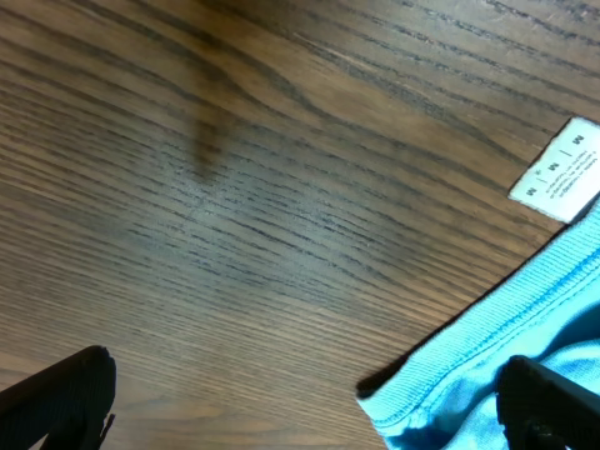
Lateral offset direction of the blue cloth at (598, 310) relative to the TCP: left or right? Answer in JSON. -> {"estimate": "right"}
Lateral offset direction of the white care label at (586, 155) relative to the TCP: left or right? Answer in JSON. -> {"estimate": "right"}
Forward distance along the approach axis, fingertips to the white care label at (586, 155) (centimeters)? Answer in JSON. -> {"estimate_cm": 3.6}
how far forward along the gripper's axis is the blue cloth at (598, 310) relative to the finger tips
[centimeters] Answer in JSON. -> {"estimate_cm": 4.2}
